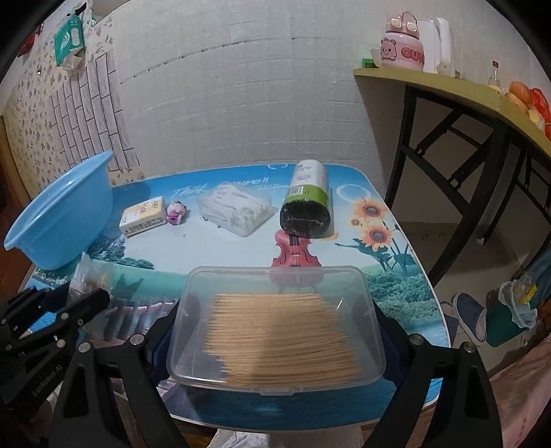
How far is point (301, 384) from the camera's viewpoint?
66 mm

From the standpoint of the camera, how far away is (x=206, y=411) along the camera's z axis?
0.093 m

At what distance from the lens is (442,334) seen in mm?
115

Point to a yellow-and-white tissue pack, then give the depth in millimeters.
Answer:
(143, 215), 222 millimeters

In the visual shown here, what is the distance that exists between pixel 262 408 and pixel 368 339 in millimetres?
79

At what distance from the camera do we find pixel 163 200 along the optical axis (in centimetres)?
25.5

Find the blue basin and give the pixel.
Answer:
(62, 214)

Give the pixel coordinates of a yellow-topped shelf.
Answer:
(448,86)

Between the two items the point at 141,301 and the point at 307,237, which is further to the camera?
the point at 307,237

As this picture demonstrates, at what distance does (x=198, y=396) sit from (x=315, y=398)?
0.075 m

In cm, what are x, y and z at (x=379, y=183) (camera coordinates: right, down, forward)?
(43.8, -22.7, 80.0)

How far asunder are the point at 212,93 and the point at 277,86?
22.5 cm

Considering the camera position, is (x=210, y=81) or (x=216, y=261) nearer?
(x=216, y=261)

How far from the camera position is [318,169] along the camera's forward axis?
8.88 inches

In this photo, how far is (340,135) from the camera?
680 mm

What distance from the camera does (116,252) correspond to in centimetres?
20.7

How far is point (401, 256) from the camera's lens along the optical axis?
0.597 feet

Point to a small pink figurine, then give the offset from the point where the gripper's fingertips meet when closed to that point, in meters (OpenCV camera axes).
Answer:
[176, 213], offset (-0.121, -0.065, 0.104)

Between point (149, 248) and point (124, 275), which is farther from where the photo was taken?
point (149, 248)

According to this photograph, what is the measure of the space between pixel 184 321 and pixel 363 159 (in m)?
0.829

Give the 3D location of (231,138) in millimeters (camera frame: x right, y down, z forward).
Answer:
(-164, -366, 711)
